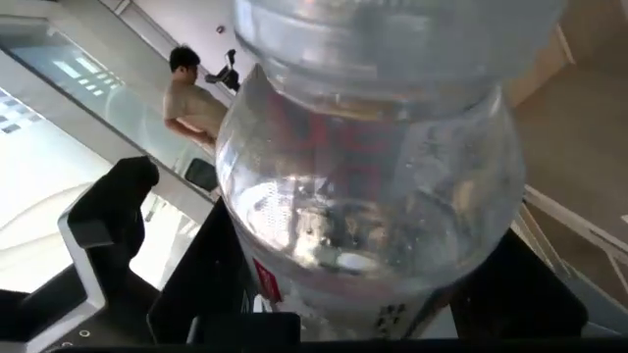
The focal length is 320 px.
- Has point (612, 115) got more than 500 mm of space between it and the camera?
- yep
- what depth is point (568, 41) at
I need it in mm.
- Looks like 761 mm.
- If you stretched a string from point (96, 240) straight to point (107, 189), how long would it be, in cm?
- It's about 3.9 cm.
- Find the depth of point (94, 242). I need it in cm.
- 19.8 cm from the camera.
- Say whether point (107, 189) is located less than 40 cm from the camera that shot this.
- yep
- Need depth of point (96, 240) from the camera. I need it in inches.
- The depth is 7.8 in.
